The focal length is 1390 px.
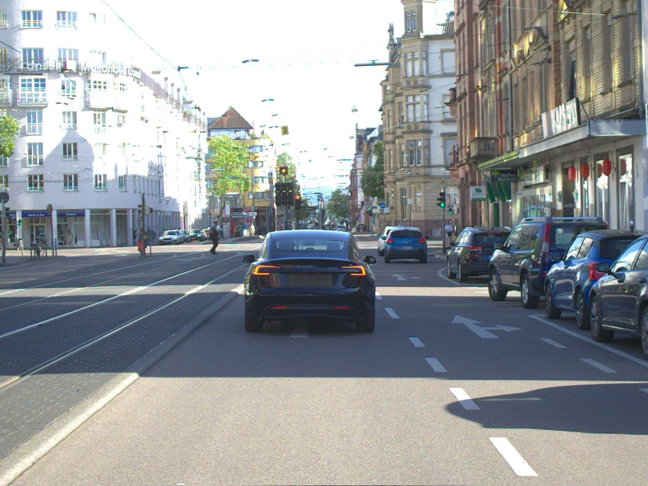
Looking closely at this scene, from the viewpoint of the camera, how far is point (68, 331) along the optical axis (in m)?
19.8

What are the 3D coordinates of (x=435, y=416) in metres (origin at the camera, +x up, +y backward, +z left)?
(-1.45, -11.61, -0.94)

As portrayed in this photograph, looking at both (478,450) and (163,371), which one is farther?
(163,371)

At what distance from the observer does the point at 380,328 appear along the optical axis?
62.5 ft

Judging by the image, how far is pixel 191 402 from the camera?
40.7 ft

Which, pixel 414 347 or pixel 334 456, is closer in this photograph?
pixel 334 456

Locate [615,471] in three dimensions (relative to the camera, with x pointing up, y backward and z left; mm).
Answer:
(-1510, -9212, -1943)

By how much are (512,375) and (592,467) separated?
5.35 metres

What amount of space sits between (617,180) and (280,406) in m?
28.7

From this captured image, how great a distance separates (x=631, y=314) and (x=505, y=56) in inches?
1863

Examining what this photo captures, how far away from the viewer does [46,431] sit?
10.4 metres

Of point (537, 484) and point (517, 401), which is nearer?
point (537, 484)

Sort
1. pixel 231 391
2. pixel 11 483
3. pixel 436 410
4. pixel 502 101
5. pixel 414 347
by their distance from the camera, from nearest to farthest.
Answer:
pixel 11 483, pixel 436 410, pixel 231 391, pixel 414 347, pixel 502 101

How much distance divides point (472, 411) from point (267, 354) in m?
5.03

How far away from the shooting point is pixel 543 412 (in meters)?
11.8

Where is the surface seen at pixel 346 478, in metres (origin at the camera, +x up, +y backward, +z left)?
(-1.50, -8.92, -0.14)

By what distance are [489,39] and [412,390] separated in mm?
60644

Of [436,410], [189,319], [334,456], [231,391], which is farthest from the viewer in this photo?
[189,319]

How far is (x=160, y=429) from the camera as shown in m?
11.0

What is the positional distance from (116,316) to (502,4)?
45.7 meters

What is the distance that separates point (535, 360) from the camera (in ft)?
52.9

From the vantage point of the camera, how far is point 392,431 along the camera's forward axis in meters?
10.9

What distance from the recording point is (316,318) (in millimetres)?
18411
